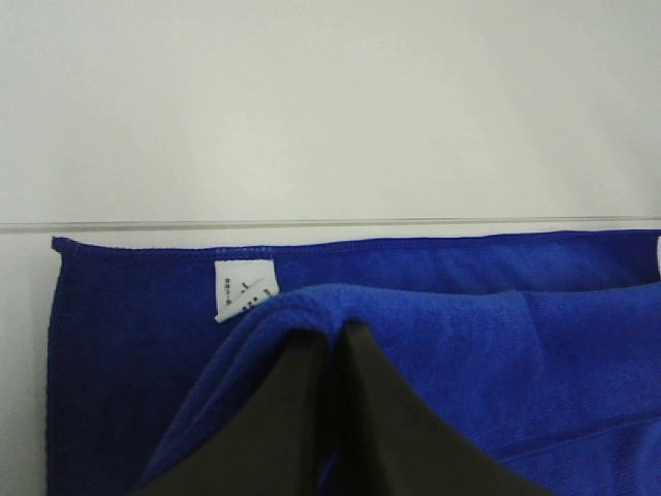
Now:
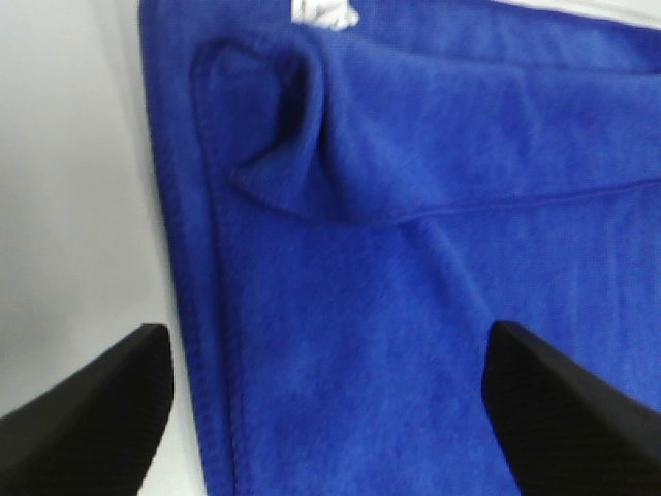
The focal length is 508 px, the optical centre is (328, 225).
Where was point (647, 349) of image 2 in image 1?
out of view
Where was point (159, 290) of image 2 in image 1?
out of view
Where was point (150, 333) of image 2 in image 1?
on the gripper
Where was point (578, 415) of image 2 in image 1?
on the gripper
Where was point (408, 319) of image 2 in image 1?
out of view
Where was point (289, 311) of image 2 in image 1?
out of view
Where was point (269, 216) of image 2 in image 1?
out of view
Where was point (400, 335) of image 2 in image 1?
out of view
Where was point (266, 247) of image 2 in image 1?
out of view
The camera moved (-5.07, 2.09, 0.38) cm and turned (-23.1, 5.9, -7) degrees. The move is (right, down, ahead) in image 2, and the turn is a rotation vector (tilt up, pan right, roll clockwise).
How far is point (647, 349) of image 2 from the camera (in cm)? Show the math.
Match in image 1: out of view, so can't triangulate
Depth: about 30.1 cm
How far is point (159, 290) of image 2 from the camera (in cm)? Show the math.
Match in image 1: out of view, so can't triangulate
Depth: about 16.3 cm
